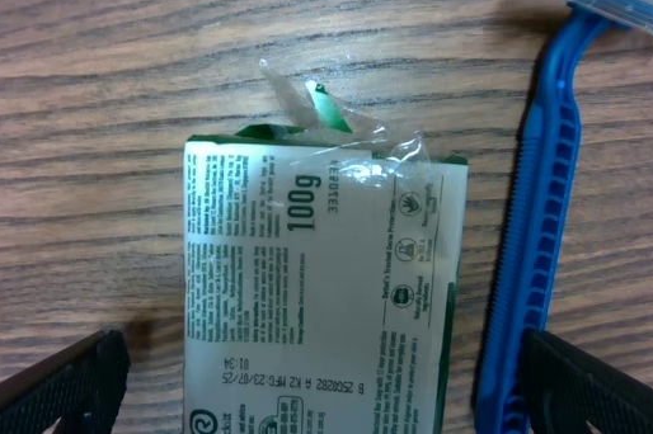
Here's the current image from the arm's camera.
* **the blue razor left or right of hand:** right
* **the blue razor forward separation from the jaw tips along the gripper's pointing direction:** 3.6 centimetres
